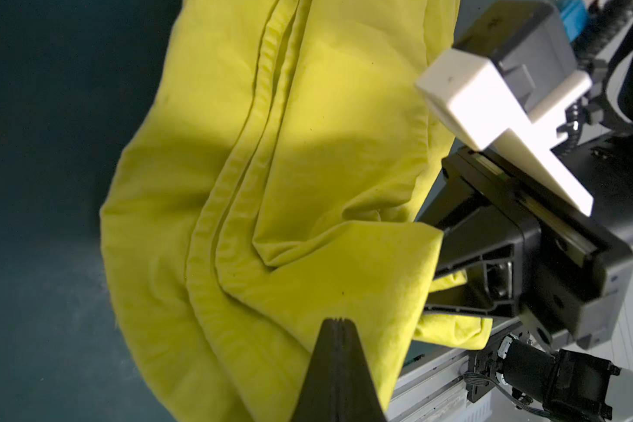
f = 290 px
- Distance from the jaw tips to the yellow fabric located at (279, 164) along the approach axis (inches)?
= 4.3
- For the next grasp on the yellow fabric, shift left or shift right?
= left
